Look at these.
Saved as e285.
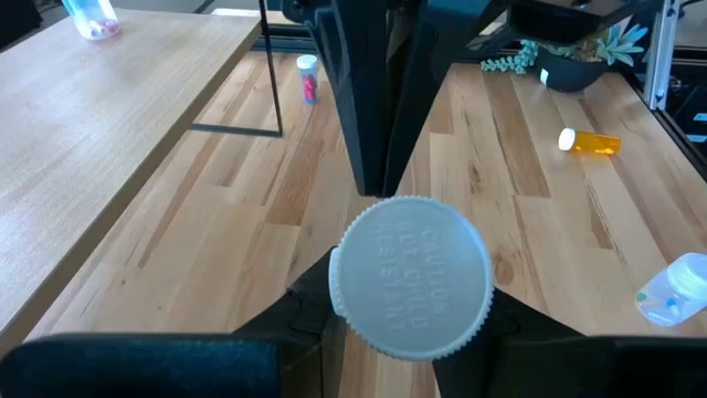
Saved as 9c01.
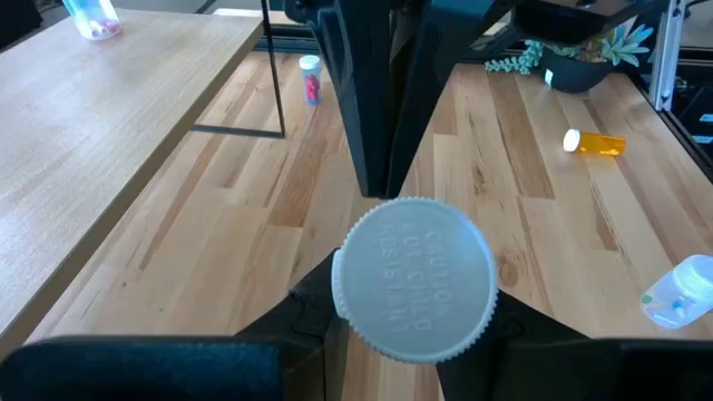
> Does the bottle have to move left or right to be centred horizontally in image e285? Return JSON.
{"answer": "left"}
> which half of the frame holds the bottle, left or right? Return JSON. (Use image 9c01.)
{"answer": "right"}
